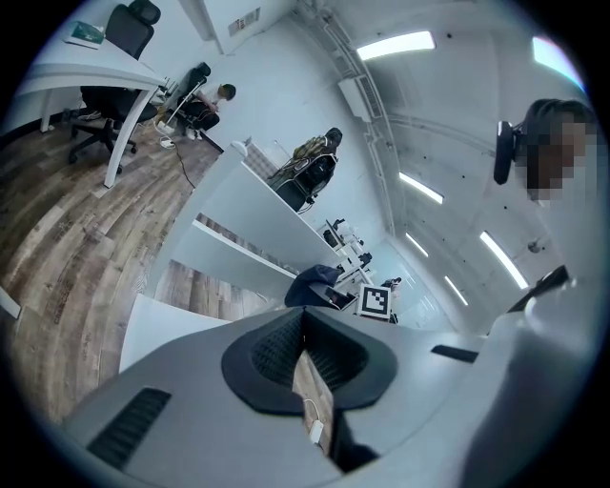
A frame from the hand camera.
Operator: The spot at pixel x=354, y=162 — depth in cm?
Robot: The spot at pixel x=354, y=162 sits about 359 cm away.
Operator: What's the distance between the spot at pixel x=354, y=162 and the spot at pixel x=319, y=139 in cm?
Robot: Around 286 cm.
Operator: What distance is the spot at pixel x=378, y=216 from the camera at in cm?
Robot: I'd say 543 cm.
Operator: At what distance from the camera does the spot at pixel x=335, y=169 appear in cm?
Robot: 358 cm from the camera.
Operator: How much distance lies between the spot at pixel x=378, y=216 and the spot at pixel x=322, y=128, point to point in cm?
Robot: About 407 cm.
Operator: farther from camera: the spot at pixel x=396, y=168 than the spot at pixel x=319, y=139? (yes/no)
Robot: Yes.
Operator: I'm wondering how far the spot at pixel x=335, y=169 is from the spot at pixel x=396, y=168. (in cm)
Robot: ~156 cm
